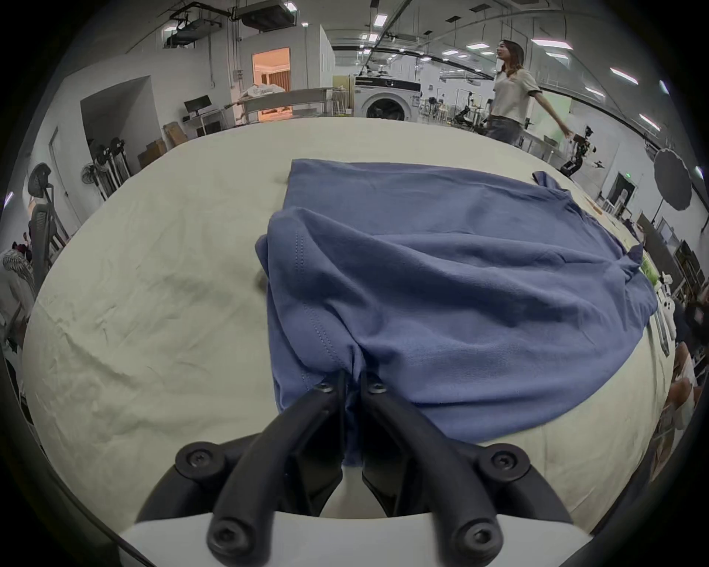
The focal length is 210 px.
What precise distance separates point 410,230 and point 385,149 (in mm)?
235

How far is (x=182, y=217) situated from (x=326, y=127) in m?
0.481

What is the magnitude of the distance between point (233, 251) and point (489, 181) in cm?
33.6

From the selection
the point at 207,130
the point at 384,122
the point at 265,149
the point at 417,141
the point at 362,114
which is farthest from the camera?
the point at 207,130

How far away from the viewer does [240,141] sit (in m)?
0.423

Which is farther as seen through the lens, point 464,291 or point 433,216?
point 433,216

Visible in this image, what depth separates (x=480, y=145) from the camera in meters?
0.512

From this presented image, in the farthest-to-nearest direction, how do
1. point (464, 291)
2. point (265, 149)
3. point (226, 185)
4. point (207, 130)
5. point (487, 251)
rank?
point (207, 130), point (265, 149), point (226, 185), point (487, 251), point (464, 291)

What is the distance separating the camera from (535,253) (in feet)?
0.604

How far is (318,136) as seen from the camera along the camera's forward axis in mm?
398

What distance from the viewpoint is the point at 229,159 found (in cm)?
31.7

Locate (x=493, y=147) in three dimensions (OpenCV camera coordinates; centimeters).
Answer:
(50.5, -50.0, 54.7)

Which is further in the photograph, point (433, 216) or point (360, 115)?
point (360, 115)

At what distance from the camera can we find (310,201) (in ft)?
0.644

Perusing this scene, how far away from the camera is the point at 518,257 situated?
18.6 centimetres

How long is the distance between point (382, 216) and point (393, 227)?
0.063ft

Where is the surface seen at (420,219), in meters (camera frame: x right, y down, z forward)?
(0.070, -0.069, 0.211)

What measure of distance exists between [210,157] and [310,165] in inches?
13.58

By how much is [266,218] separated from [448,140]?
0.583m

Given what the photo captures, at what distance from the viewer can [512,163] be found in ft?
1.403

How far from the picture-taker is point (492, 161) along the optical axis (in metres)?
0.388

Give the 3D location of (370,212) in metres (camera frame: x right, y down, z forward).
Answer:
(0.016, -0.076, 0.212)

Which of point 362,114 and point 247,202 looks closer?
point 247,202
